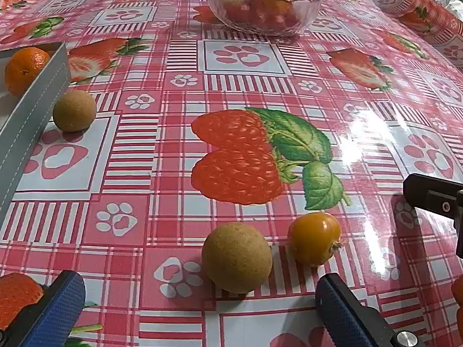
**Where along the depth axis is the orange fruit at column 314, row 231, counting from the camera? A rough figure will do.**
11cm

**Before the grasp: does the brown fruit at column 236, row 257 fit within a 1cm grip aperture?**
No

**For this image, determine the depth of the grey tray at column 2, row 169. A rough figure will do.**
13cm

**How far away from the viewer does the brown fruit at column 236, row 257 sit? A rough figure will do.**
10cm

